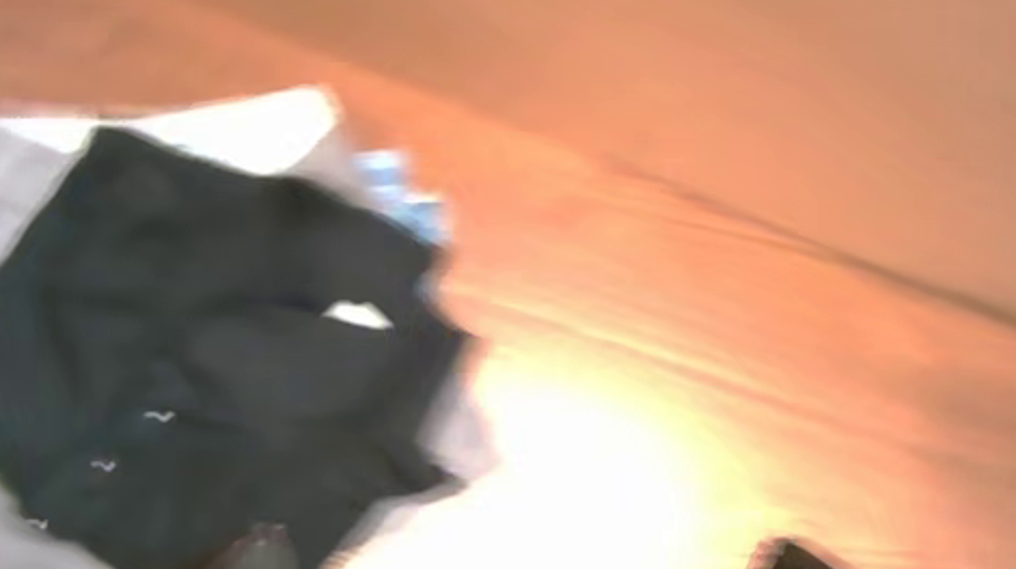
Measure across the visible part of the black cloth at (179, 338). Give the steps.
Physical span ~ 21.5 cm
Edge pixels: (37, 218), (373, 502)
Span in the image = sqrt((373 - 37)**2 + (502 - 218)**2) = 440 px
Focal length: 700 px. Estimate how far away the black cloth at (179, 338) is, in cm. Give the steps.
Distance = focal length * physical span / span in the image = 700 * 21.5 / 440 = 34.2 cm
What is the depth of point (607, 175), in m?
0.601
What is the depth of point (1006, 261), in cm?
60.1
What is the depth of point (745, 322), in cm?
58.5
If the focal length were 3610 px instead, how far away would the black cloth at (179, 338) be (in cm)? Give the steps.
Distance = focal length * physical span / span in the image = 3610 * 21.5 / 440 = 176.4 cm
